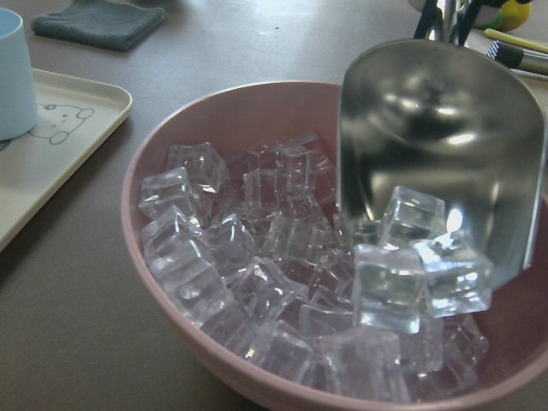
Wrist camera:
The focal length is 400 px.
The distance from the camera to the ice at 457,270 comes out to fifteen centimetres.
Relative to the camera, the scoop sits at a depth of twenty-one centimetres.
